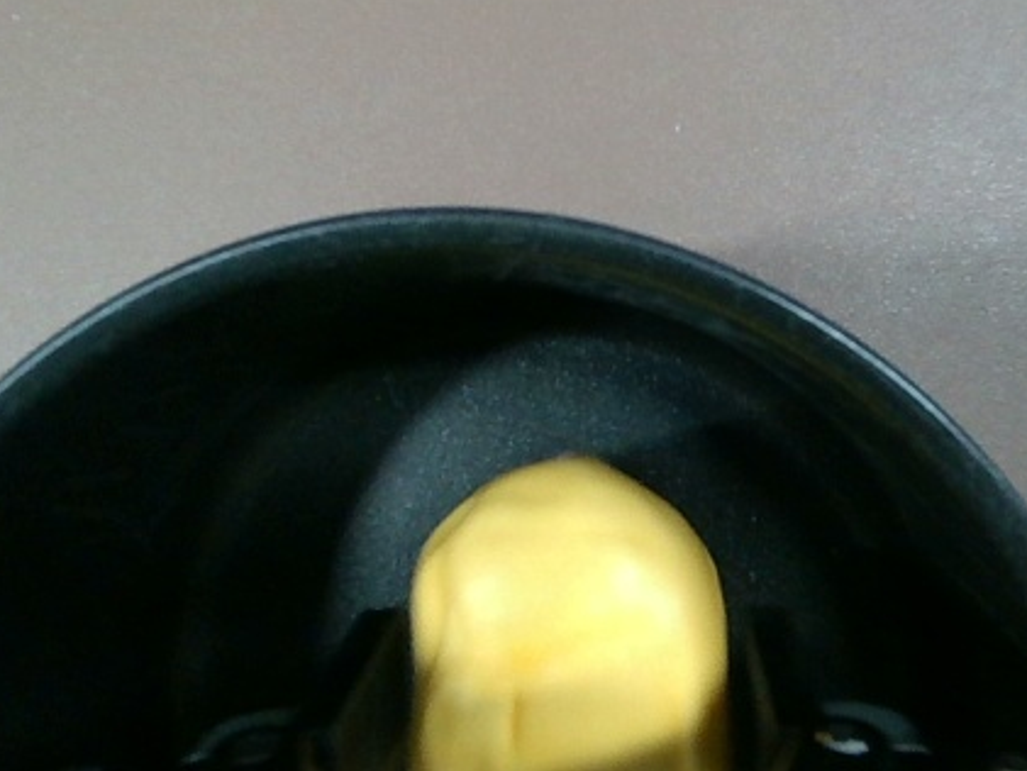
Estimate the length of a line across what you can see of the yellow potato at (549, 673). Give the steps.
Physical span ~ 4.8 cm
Edges: (411, 673), (728, 673)
Span in the image = 728 - 411 = 317 px
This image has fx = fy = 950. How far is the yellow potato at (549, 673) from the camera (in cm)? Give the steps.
Distance = focal length * physical span / span in the image = 950 * 4.8 / 317 = 14.4 cm
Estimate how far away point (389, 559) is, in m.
0.186
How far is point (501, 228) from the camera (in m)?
0.108
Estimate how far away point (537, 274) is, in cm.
12.6
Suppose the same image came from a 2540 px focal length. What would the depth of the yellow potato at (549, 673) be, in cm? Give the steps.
Distance = focal length * physical span / span in the image = 2540 * 4.8 / 317 = 38.5 cm
